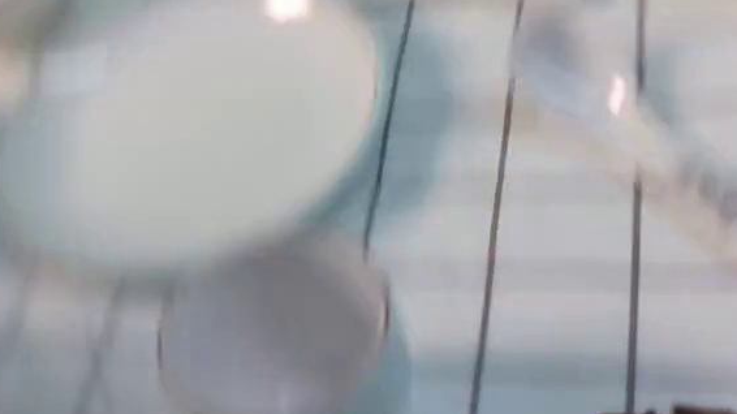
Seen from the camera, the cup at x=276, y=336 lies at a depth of 39.5 cm.
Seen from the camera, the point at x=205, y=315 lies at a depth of 37.3 cm.
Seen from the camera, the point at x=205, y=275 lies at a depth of 37.1 cm.
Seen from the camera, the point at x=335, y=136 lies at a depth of 47.1 cm.
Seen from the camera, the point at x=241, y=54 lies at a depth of 52.4 cm.
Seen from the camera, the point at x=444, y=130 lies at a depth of 47.2 cm.
